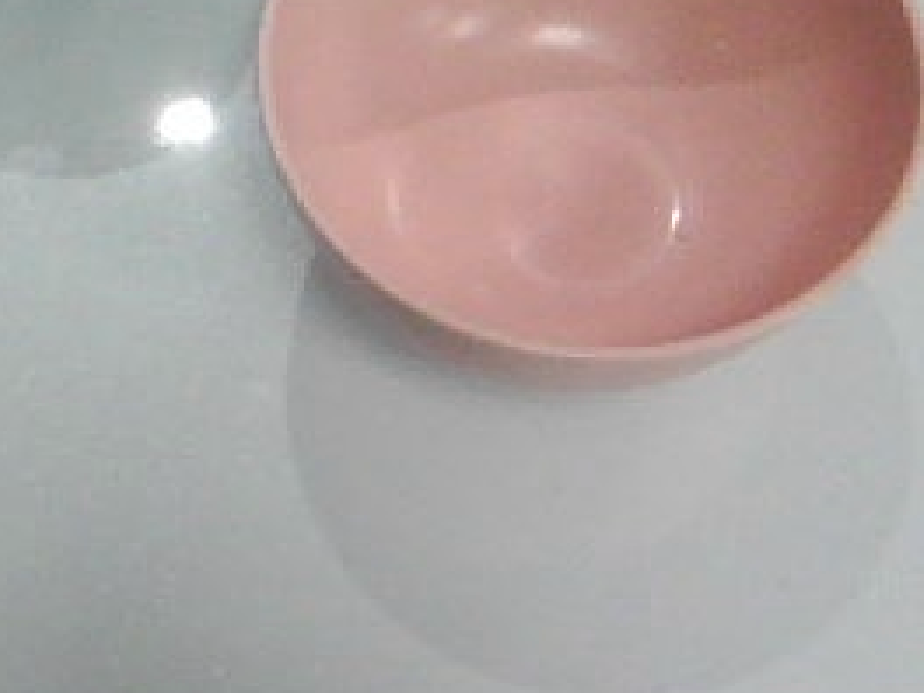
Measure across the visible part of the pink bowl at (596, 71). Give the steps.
Physical size ≈ 13.3 cm
Edges: (263, 62), (923, 100)
Size in the image = √((923 − 263)² + (100 − 62)²) = 661 px
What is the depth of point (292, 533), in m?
0.38
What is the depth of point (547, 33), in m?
0.40
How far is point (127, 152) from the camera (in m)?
0.41
